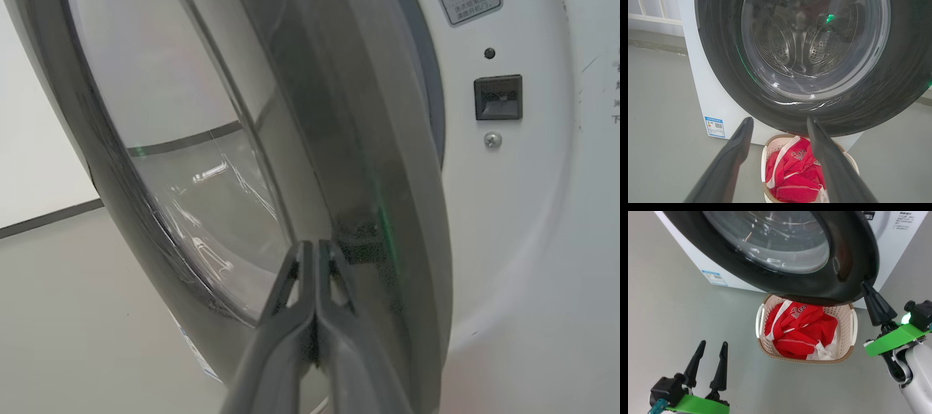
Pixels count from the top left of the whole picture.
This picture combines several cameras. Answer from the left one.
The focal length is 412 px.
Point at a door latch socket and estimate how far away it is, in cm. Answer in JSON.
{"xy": [499, 97], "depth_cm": 19.4}
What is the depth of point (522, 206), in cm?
21.2
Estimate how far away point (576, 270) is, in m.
0.19
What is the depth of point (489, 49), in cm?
18.8
